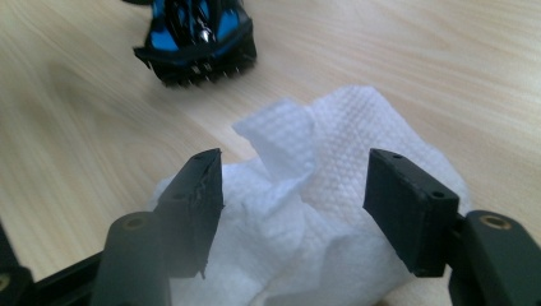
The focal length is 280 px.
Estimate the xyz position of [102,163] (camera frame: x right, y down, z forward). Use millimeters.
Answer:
(-96, 7, 158)

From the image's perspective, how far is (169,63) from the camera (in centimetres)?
14.5

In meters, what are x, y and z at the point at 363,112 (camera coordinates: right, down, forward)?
(0.046, -0.019, 0.136)

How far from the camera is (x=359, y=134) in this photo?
12.9cm

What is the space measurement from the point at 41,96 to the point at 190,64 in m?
0.132

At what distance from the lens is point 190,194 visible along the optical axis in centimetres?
6.5

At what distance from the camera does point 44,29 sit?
0.250 metres

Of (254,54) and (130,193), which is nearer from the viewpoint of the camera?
(130,193)

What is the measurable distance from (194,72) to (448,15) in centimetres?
16.5

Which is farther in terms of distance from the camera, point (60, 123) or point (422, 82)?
point (60, 123)

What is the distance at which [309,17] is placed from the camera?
0.199 meters

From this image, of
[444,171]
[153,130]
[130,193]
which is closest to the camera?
[444,171]

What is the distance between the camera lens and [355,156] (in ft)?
0.391

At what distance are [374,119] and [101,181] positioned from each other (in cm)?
14.8

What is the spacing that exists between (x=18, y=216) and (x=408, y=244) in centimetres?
18.8

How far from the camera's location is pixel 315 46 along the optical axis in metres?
0.182

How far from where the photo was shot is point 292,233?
9.0cm
